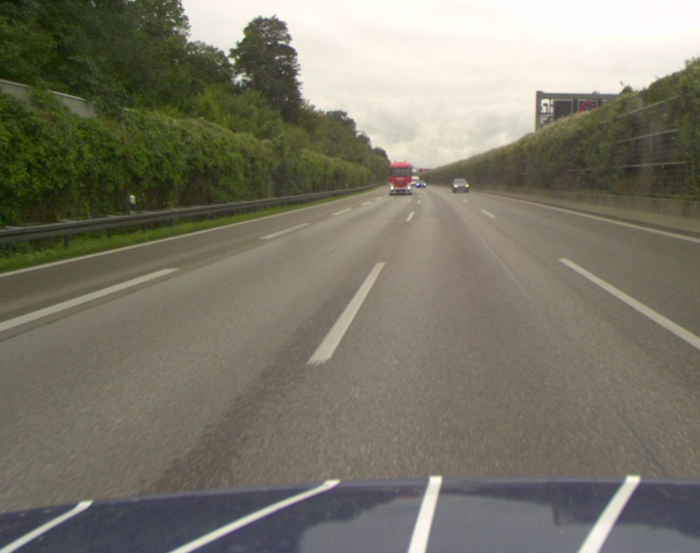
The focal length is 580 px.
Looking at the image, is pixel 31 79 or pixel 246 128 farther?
pixel 246 128

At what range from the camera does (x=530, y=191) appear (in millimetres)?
39086

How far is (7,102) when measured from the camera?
15.1 meters

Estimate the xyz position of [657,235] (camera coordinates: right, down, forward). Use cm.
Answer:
(832, -104, 1466)

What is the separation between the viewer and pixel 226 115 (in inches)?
1471

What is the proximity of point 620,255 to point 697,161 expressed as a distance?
5.64 m

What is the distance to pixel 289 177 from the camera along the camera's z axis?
139 ft

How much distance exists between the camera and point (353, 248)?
579 inches

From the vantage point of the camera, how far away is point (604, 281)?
28.9 ft

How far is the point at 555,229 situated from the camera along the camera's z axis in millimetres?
17269

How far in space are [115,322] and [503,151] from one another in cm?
5066

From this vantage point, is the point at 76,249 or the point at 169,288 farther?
the point at 76,249

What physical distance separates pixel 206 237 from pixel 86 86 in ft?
21.3

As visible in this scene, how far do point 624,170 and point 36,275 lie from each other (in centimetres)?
1896

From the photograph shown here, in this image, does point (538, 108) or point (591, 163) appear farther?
point (538, 108)

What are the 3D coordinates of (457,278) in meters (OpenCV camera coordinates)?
(1.88, 0.02, 9.85)

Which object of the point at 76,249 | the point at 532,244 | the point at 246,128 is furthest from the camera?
the point at 246,128

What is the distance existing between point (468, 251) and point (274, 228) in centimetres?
1031

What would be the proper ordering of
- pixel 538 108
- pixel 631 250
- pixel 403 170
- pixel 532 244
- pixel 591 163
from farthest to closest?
pixel 403 170
pixel 538 108
pixel 591 163
pixel 532 244
pixel 631 250

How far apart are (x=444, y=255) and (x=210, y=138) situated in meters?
18.0

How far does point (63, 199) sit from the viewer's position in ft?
61.4

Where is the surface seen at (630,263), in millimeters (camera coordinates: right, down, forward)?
(5296, -221, 10359)

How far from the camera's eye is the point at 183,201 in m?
25.5
